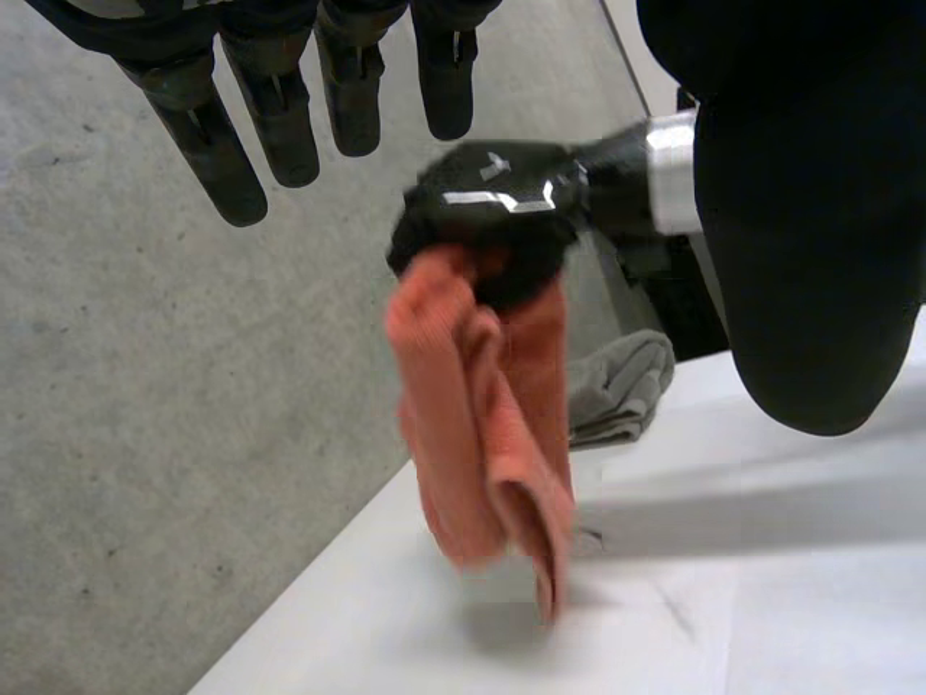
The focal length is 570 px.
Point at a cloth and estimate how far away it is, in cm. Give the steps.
Pixel: (618, 382)
Endpoints: (619, 340), (623, 441)
Size in pixels = √((623 − 619)² + (441 − 340)²) = 101 px
Actual size ≈ 11.7 cm
Depth = focal length × actual size ÷ size in pixels = 570 × 11.7 ÷ 101 = 66.0 cm
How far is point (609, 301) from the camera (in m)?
1.704
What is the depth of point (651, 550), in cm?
44.5
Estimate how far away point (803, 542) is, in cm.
38.2
